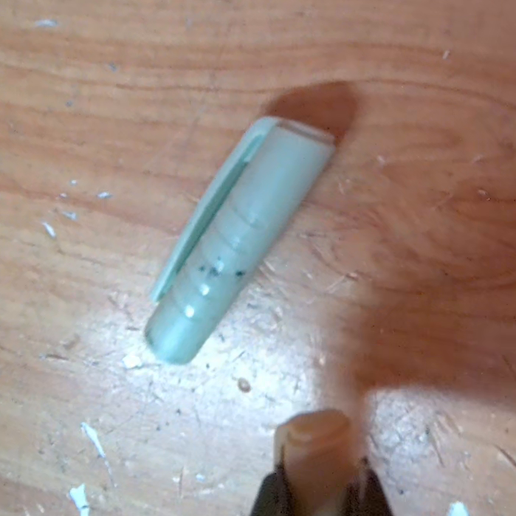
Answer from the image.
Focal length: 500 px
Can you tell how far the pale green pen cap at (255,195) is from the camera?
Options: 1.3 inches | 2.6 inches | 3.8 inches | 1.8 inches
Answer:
3.8 inches
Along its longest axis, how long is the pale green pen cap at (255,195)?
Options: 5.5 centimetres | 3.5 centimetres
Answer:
5.5 centimetres
